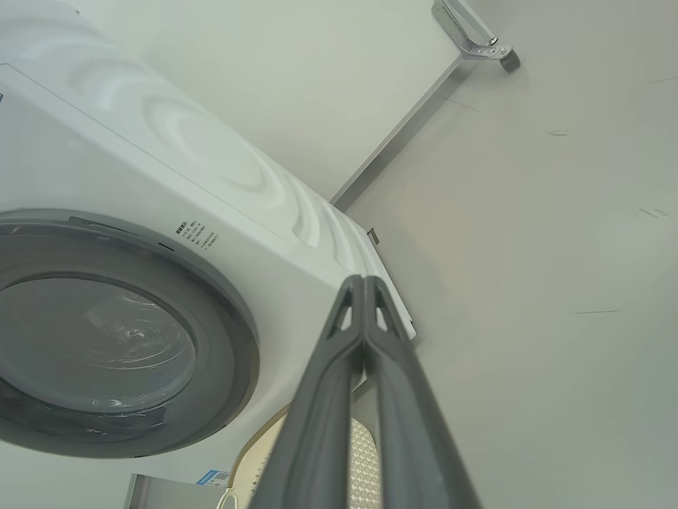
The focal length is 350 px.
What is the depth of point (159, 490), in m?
1.132
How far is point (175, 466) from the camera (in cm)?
65.2
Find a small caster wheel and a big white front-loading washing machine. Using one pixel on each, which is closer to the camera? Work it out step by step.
Small caster wheel: pixel (509, 61), depth ≈ 86.0 cm
Big white front-loading washing machine: pixel (129, 262), depth ≈ 41.3 cm
Compare the depths: 41.3 < 86.0
Closer: big white front-loading washing machine
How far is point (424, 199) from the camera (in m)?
0.877
